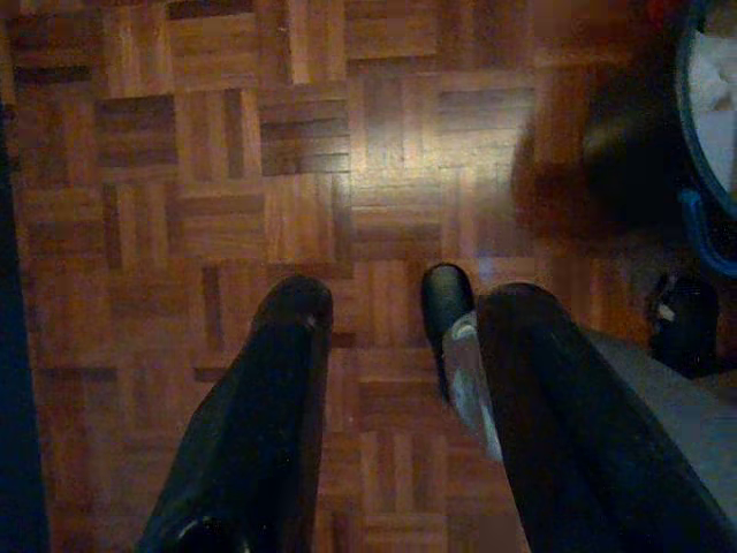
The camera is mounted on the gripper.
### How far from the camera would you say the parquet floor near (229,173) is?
~66.6 cm

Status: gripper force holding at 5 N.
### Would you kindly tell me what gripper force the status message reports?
The reported gripper force is 5 N.

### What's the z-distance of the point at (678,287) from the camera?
~60.8 cm

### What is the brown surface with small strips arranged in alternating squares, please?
A wooden parquet floor

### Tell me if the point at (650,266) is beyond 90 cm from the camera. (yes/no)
no

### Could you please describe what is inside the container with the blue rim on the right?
Something white

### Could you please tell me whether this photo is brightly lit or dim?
The photo is rather dim.

